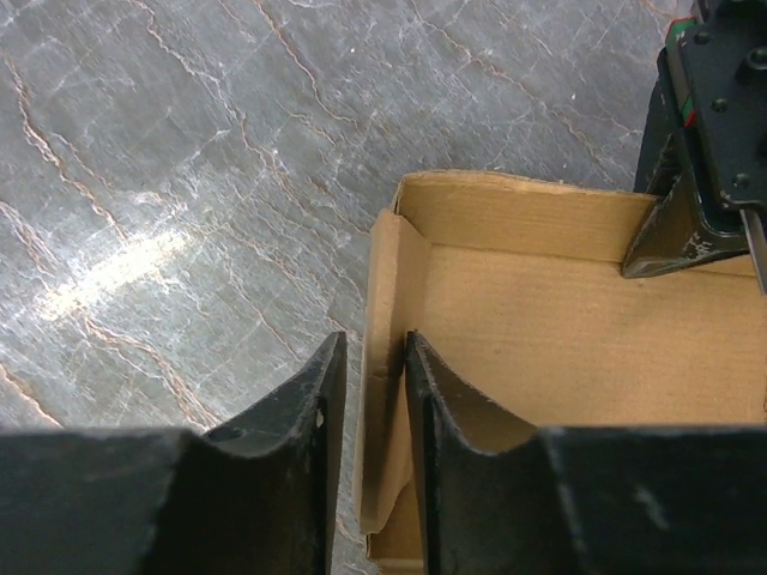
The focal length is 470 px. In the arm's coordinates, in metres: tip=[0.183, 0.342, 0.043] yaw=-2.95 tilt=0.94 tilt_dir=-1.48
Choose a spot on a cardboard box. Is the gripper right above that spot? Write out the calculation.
Cardboard box: at (496, 264)
Going straight down, the gripper lands at: (374, 345)
Offset right in the image ≈ 0.050 m
Offset up in the image ≈ 0.028 m
Image right, in the arm's axes = (cos(yaw), sin(yaw)) = (cos(-2.95), sin(-2.95)) = (-0.982, -0.190)
Image up, in the arm's axes = (-sin(yaw), cos(yaw)) = (0.190, -0.982)
Move = offset right × image right + offset up × image up = 0.050 × (-0.982, -0.190) + 0.028 × (0.190, -0.982) = (-0.044, -0.037) m
Target = tip + move = (0.183, 0.342) + (-0.044, -0.037) = (0.139, 0.305) m
Distance to move = √((-0.044)² + (-0.037)²) = 0.057 m
Lined up (within 0.02 m)? 0.057 ≥ 0.02, so no
